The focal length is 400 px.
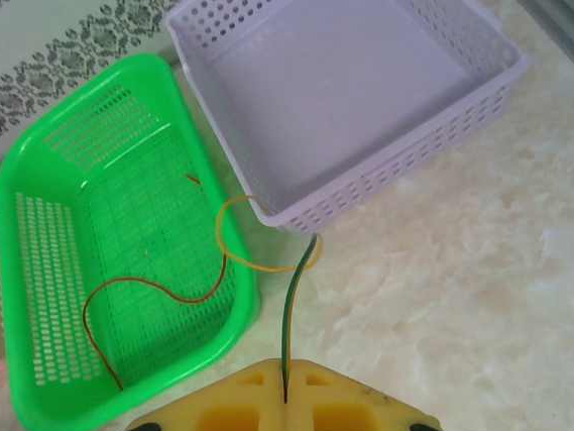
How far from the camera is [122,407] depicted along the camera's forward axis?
0.31 meters

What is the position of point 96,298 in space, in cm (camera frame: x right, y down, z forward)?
(-23.1, 10.0, 47.4)

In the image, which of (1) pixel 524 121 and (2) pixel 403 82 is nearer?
(1) pixel 524 121

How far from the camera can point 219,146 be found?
0.49m

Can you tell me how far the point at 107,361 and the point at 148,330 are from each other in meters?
0.06

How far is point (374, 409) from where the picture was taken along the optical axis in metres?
0.07

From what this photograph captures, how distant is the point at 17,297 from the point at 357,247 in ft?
1.17

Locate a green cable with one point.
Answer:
(287, 322)

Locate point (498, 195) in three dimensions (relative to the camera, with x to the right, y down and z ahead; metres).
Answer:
(0.191, -0.018, 0.358)

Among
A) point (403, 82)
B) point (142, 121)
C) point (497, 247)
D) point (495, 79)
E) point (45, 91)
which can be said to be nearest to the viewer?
point (495, 79)

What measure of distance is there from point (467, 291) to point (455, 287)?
1.0cm

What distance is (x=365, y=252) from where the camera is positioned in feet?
1.26

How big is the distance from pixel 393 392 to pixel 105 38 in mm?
571

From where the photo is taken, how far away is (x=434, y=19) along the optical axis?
0.41 metres

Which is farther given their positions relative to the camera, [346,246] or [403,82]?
[403,82]

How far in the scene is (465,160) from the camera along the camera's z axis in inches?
14.98

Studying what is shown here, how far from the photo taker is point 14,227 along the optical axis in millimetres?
454

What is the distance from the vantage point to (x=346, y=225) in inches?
15.84
